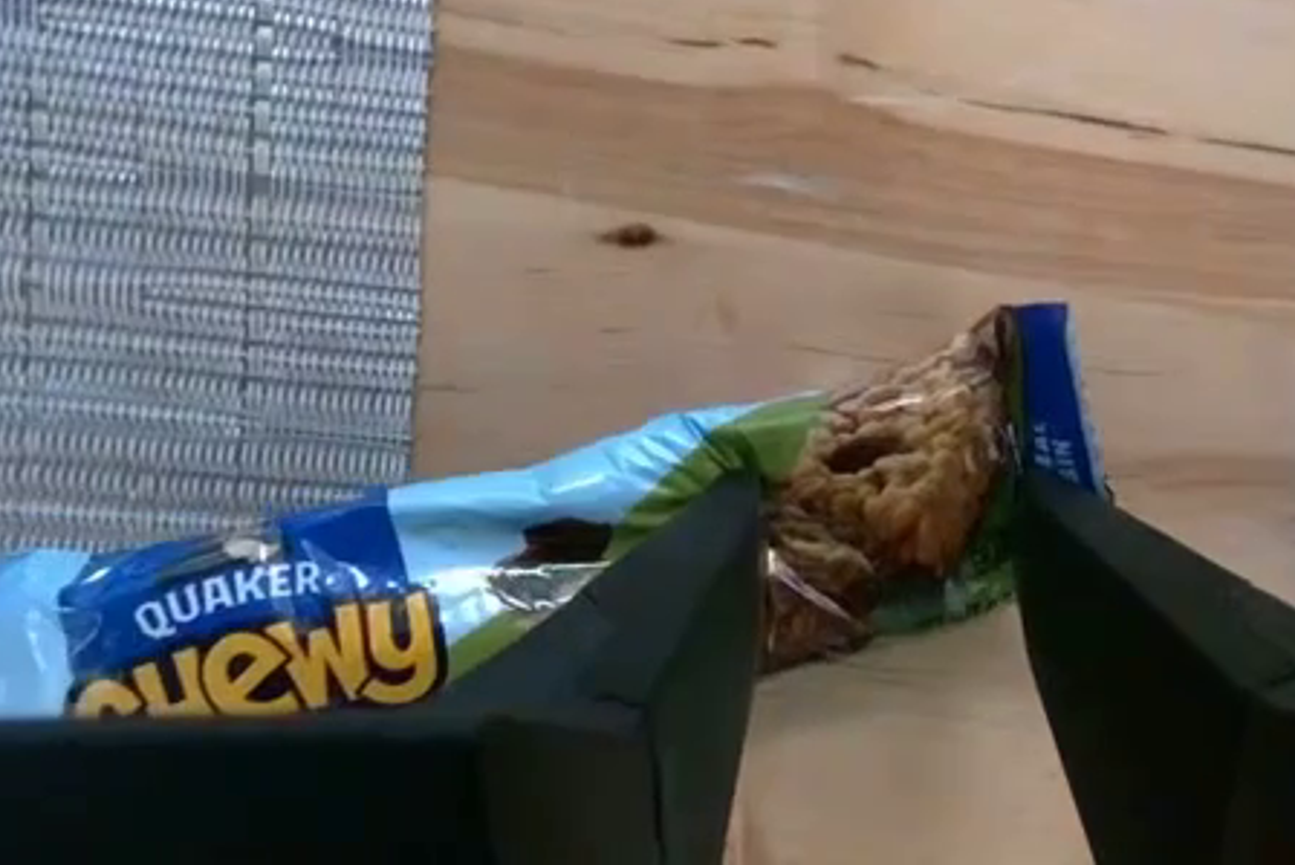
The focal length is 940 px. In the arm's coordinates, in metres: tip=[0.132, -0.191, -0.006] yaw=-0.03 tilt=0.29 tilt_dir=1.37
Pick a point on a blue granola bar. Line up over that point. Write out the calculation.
Blue granola bar: at (293, 620)
Spot straight below the gripper: (882, 508)
Offset right in the picture ~ -0.066 m
Offset up in the picture ~ -0.012 m
Picture right, in the arm's axes = (cos(yaw), sin(yaw)) = (cos(-0.03), sin(-0.03)) = (1.000, -0.030)
Picture up, in the arm's axes = (-sin(yaw), cos(yaw)) = (0.030, 1.000)
Move = offset right * picture right + offset up * picture up = -0.066 * (1.000, -0.030) + (-0.012) * (0.030, 1.000) = (-0.066, -0.010) m
New position = tip + move = (0.132, -0.191) + (-0.066, -0.010) = (0.066, -0.201) m
Distance to move = sqrt((-0.066)**2 + (-0.010)**2) = 0.067 m
Lined up already (within 0.02 m)? 0.067 >= 0.02, so no
